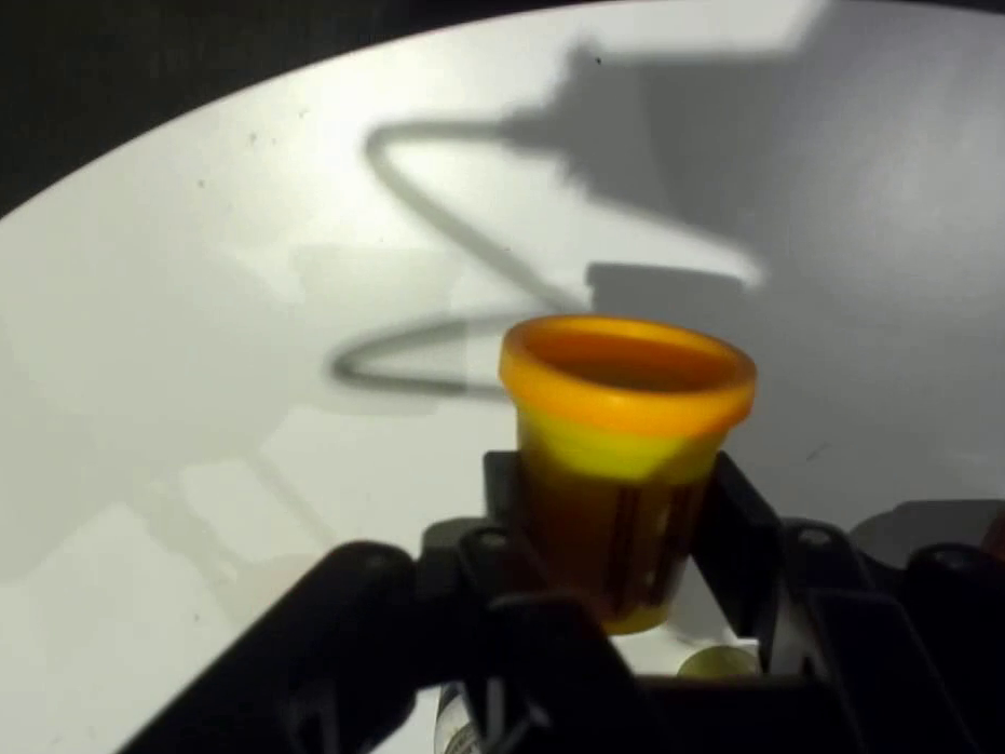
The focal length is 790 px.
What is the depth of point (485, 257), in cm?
28.0
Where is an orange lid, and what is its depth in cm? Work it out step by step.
Location: (669, 401)
Endpoints: (501, 358), (754, 393)
Apparent span = √((754 − 501)² + (393 − 358)²) = 255 px
True span ≈ 4.8 cm
Distance = focal length × true span / apparent span = 790 × 4.8 / 255 = 14.9 cm
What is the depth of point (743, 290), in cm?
27.7
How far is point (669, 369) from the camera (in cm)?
17.8
